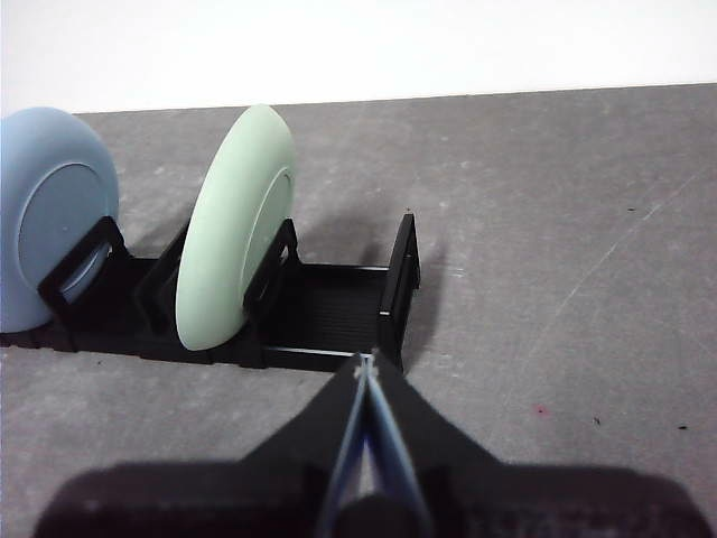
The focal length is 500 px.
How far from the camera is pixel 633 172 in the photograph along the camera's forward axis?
1.808ft

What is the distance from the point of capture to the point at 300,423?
0.299 ft

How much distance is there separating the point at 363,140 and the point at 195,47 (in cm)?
32.6

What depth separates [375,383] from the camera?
10.8 cm

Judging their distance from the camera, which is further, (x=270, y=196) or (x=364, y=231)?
(x=364, y=231)

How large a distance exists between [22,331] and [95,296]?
6.8cm

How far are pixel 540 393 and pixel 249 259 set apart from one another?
9.16 inches

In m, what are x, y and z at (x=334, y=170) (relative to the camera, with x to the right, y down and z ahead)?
(-0.042, -0.123, 0.644)

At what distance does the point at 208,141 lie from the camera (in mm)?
750

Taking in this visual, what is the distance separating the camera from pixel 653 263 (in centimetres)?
44.8

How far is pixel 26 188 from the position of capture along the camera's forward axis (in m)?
0.389

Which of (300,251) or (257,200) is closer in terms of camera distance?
(257,200)

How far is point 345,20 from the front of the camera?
2.361 ft

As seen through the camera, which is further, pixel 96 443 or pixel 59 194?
pixel 59 194

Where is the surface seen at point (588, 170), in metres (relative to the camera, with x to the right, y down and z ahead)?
(0.246, -0.108, 0.565)

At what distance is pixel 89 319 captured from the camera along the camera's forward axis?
479 millimetres

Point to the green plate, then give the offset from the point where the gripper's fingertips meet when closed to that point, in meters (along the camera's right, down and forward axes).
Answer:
(234, 230), offset (-0.084, -0.050, 0.186)

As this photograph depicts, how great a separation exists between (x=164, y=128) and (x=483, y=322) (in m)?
0.627
